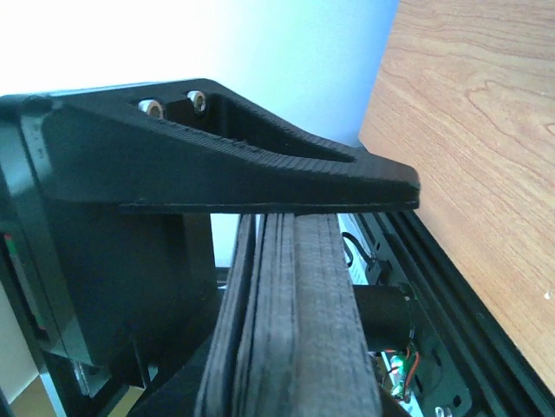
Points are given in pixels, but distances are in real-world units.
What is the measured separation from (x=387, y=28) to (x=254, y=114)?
43.4 centimetres

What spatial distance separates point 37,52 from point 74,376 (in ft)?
1.642

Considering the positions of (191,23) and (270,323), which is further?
(191,23)

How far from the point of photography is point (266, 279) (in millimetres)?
69

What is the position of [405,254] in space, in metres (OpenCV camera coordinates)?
(0.136, 0.050, 0.360)

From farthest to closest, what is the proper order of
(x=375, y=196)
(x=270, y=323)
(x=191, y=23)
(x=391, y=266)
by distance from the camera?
1. (x=191, y=23)
2. (x=391, y=266)
3. (x=375, y=196)
4. (x=270, y=323)

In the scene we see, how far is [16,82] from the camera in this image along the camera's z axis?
0.468 meters

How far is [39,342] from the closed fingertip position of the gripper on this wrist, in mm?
69

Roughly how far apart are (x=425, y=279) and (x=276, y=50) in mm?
350

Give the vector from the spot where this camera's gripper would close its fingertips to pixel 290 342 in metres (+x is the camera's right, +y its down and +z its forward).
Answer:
(0.001, -0.011, -0.038)

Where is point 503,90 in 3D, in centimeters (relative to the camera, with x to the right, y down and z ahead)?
(16.1, -8.3, 24.0)

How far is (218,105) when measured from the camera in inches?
4.60

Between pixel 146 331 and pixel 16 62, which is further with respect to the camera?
pixel 16 62

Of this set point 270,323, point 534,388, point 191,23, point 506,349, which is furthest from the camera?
point 191,23

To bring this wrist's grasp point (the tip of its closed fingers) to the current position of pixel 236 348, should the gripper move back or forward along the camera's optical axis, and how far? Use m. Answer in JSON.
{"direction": "back", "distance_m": 0.037}

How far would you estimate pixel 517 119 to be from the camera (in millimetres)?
226

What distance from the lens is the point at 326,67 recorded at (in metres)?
0.483

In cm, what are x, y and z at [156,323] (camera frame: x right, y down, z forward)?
(-3.7, 3.5, 10.2)

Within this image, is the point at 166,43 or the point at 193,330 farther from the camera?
the point at 166,43

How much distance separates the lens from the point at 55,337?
90 millimetres

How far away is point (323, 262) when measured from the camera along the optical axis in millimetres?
75

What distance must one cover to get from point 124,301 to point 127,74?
1.524 ft

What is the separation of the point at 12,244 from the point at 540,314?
257 mm

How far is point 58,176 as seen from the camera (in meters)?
0.077

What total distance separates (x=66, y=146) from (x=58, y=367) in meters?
0.071

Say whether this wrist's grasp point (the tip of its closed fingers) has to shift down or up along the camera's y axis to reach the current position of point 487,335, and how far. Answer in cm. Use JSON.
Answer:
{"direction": "down", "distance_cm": 5.9}

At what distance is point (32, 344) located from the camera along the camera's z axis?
9.9cm
